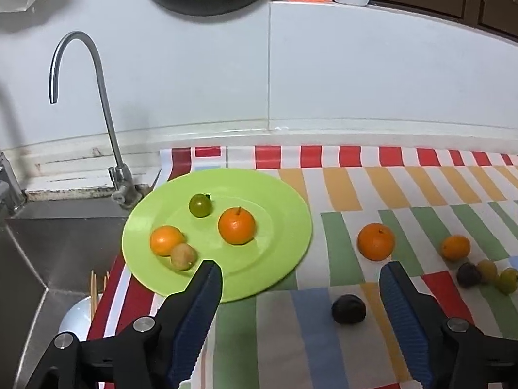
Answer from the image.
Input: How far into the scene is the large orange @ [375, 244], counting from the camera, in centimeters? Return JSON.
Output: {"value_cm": 30.0}
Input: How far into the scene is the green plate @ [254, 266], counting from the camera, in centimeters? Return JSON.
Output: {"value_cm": 28.7}
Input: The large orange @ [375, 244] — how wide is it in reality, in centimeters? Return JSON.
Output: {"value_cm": 4.1}
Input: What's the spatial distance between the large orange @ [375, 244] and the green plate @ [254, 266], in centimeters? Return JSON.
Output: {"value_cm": 12.6}
